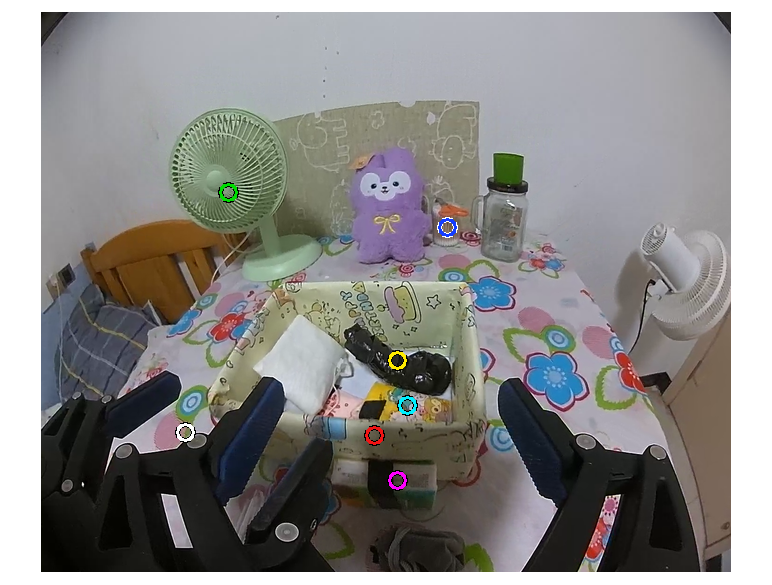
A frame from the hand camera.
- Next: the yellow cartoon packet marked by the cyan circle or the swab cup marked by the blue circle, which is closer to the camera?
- the yellow cartoon packet
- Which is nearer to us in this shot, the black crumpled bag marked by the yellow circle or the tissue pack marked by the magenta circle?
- the tissue pack
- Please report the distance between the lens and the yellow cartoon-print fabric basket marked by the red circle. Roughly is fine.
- around 155 millimeters
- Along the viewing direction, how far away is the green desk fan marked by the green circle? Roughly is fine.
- around 372 millimeters
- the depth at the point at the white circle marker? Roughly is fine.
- around 245 millimeters
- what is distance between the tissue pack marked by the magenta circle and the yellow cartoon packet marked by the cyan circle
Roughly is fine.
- around 72 millimeters
